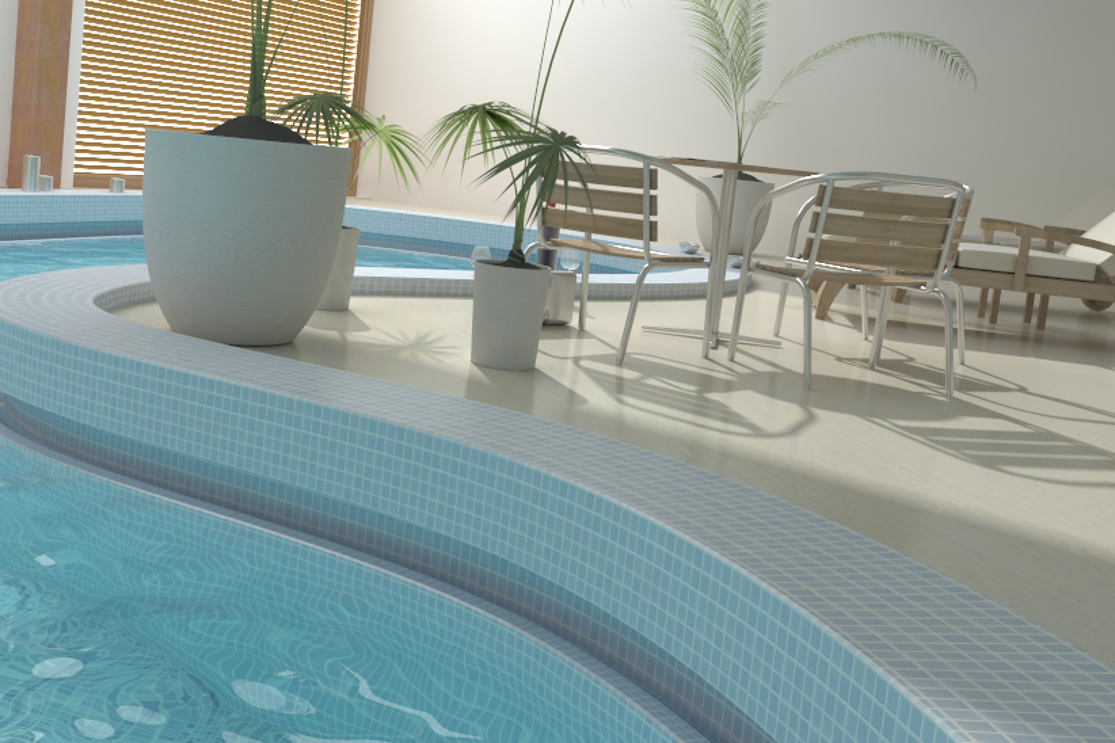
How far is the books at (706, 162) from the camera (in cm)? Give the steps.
Edge pixels: (669, 159), (743, 165)
Actual size ~ 29.9 cm
Apparent size = sqrt((743 - 669)**2 + (165 - 159)**2) = 74 px
Focal length ~ 1200 px
Distance = focal length * actual size / apparent size = 1200 * 29.9 / 74 = 484.9 cm
